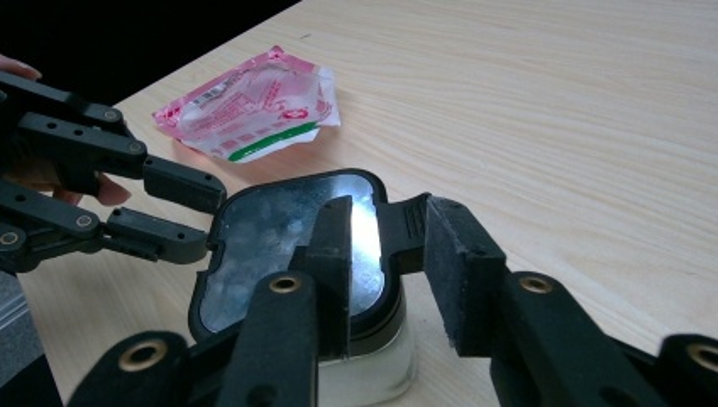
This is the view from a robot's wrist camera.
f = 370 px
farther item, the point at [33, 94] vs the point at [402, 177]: The point at [402, 177]
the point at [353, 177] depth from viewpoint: 0.151 metres
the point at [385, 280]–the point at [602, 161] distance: 0.215 metres
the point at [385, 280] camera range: 0.111 metres
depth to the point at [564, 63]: 0.331 metres
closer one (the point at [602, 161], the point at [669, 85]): The point at [602, 161]
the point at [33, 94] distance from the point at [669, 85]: 0.408 metres
